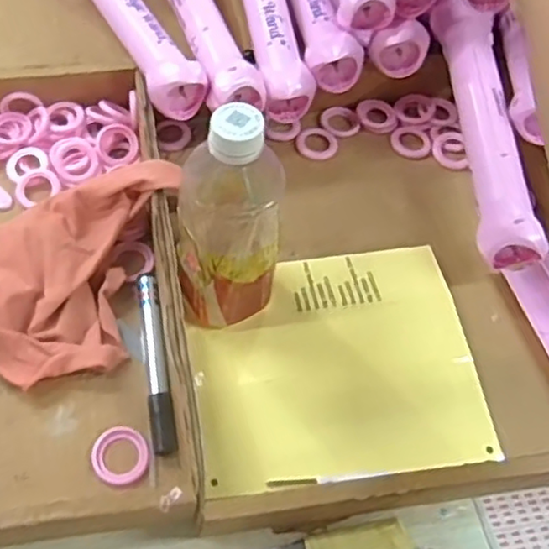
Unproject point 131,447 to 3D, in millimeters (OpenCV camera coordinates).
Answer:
(-98, 115, 433)

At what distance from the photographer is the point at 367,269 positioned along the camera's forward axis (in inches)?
20.96

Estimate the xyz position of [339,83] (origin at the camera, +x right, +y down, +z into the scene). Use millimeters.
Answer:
(54, -170, 578)

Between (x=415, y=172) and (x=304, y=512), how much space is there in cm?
33.2

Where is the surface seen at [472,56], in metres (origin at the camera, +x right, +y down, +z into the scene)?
(0.165, -0.189, 0.575)

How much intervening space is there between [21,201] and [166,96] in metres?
0.148

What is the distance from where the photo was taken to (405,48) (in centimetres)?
57.5

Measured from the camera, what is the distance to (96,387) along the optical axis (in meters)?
0.455

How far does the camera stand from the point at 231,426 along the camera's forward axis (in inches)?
17.87

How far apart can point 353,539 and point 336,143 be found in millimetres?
337

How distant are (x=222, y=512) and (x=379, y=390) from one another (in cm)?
15.4

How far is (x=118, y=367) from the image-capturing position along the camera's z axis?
46.2 cm

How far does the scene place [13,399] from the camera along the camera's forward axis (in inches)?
17.37

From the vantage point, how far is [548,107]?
1.366ft

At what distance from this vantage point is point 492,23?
59.6 centimetres

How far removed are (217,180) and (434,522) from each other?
268mm

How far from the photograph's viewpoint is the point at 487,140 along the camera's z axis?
1.783ft
